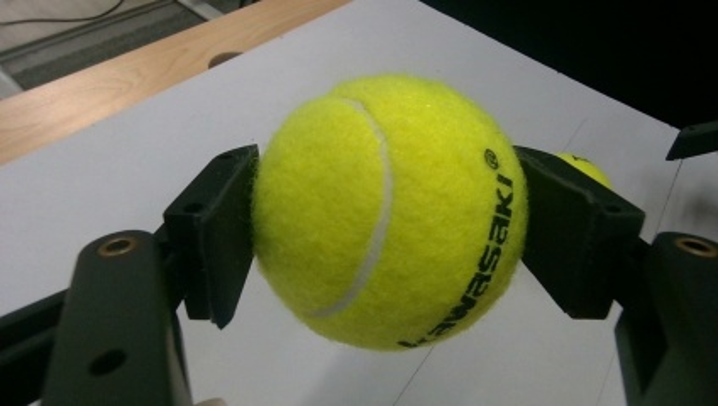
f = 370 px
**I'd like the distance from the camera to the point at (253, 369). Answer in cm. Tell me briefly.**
Depth: 19.9 cm.

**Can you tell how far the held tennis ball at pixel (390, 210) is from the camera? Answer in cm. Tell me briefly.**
5.8 cm or so.

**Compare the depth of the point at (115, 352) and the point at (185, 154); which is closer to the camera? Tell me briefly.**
The point at (115, 352) is closer.

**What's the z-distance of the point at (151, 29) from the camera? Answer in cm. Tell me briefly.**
It's 148.2 cm away.

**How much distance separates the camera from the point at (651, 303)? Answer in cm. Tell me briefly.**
The camera is 6.6 cm from the point at (651, 303).

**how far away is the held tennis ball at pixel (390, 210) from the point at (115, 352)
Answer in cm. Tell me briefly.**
roughly 4.4 cm

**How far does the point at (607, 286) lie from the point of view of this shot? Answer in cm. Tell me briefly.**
Its depth is about 7.6 cm.

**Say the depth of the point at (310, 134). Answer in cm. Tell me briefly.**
6.6 cm from the camera.

